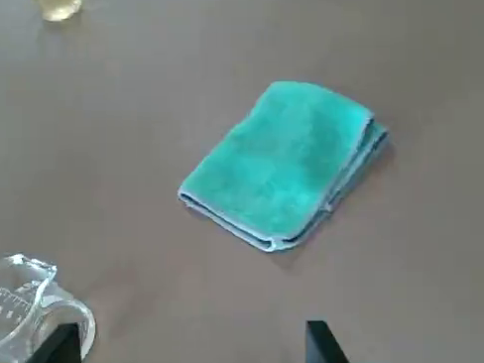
### Planning a pinch grasp on the green cloth: how wide is it?
14.2 cm

